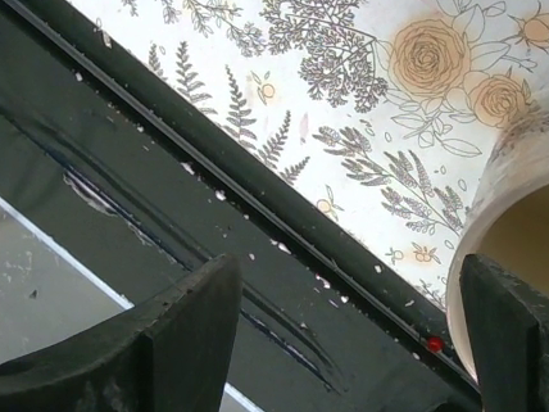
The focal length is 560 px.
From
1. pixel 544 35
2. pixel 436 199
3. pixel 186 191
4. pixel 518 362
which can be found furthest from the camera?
pixel 186 191

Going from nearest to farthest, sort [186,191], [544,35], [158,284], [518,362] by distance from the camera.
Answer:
[518,362] < [544,35] < [186,191] < [158,284]

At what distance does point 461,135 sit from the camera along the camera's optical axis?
27.9cm

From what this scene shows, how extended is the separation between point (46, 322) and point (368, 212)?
27.8 cm

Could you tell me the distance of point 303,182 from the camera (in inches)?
12.80

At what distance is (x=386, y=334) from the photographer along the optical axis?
0.34m

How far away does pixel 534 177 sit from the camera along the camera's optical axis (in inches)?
5.57

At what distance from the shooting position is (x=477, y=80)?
26.5cm

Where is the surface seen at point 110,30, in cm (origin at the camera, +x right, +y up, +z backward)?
(-9.4, 10.3, -33.7)

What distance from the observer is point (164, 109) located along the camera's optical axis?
351 millimetres

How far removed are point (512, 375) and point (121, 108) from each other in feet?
1.01

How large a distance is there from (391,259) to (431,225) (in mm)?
33

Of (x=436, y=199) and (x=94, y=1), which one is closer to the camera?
(x=436, y=199)

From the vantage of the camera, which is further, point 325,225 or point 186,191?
point 186,191

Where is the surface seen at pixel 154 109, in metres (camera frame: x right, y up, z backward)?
(-0.072, 0.059, -0.354)

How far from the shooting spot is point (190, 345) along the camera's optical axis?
0.11 metres

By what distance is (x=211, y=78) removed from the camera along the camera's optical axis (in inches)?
12.76

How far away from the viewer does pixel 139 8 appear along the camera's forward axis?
1.066ft

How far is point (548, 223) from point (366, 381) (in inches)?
6.31

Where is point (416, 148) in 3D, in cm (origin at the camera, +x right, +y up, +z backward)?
(7.6, 3.1, -29.1)

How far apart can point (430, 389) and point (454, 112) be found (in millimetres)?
182

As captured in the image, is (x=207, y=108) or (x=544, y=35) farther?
(x=207, y=108)

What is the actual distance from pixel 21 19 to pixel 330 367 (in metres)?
0.29
